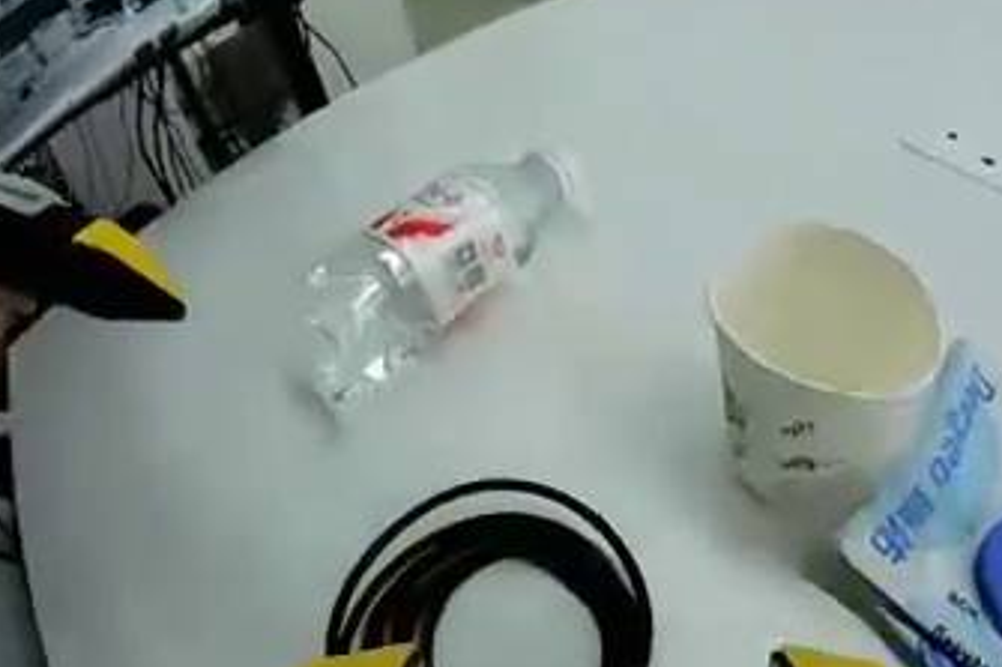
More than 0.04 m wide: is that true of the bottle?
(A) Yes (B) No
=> (A) Yes
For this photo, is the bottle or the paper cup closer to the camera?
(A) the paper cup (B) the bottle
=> (A) the paper cup
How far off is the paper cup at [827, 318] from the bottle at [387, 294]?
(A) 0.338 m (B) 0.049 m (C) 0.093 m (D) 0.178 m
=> (D) 0.178 m
